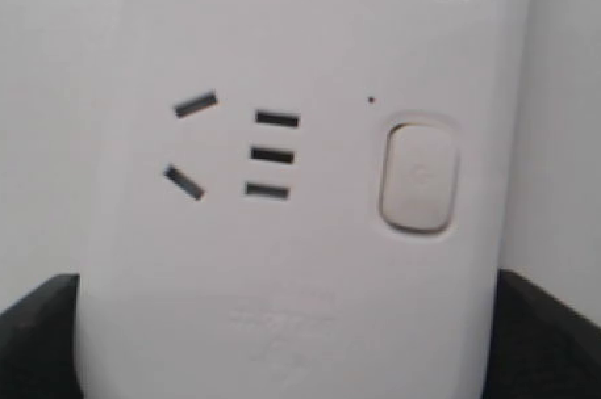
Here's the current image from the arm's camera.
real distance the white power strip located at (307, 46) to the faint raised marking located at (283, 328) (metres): 0.049
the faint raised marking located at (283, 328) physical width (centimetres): 1.4
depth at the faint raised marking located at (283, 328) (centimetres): 10.9
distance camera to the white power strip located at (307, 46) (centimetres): 11.3
